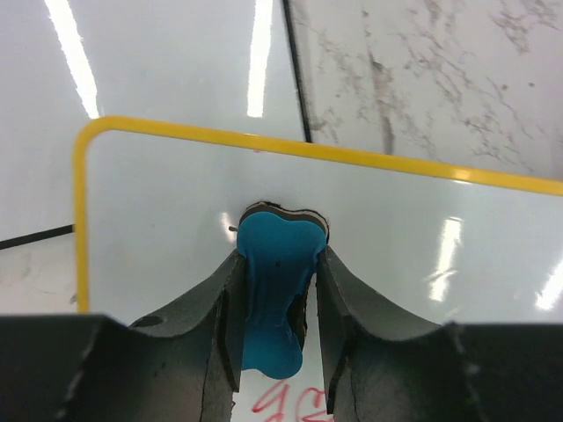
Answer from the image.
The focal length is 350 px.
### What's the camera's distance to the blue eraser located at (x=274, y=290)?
approx. 13.6 centimeters

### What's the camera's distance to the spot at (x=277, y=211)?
approx. 13.1 centimeters

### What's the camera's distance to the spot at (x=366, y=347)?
approx. 6.4 centimeters

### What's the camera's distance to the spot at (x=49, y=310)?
approx. 24.8 centimeters

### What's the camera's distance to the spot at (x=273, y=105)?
approx. 23.7 centimeters

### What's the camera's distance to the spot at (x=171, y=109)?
approx. 22.5 centimeters

